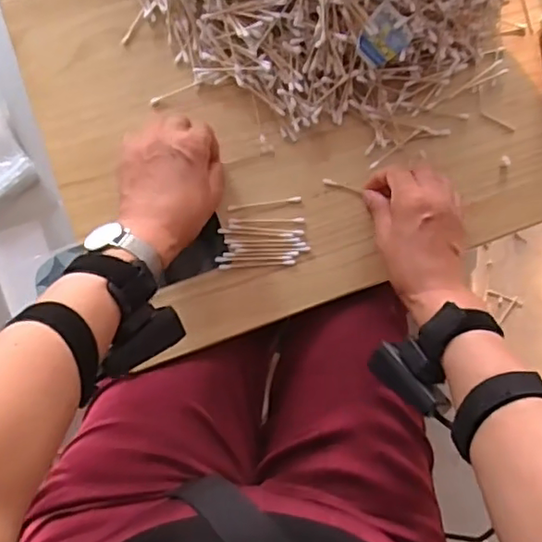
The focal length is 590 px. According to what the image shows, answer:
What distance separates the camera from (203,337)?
549mm

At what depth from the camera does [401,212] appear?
50.1 centimetres

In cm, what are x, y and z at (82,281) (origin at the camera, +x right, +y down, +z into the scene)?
(-12.9, 0.7, 40.2)

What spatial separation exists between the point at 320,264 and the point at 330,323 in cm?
5.8

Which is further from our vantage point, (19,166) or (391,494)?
(19,166)

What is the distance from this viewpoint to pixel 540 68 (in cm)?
60.5

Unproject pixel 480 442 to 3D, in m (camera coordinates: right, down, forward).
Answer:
(0.146, 0.119, 0.411)

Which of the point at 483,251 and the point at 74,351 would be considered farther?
the point at 483,251

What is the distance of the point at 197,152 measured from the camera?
481 mm

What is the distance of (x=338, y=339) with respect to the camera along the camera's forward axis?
0.558m

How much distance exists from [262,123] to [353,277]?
0.176 m

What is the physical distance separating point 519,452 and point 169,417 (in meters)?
0.292

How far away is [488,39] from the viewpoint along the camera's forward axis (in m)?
0.610

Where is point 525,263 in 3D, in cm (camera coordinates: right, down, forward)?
(51.0, -1.6, 117.3)

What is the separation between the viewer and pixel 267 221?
0.568 m

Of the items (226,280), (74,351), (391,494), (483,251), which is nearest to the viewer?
(74,351)

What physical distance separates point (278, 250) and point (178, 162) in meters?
0.141

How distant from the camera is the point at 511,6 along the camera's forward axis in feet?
2.029

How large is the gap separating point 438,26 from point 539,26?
0.140 meters

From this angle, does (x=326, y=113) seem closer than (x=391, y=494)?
No

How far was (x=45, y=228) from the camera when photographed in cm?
61.6

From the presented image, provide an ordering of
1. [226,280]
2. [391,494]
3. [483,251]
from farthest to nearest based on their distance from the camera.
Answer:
1. [483,251]
2. [226,280]
3. [391,494]

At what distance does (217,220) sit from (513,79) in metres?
0.339
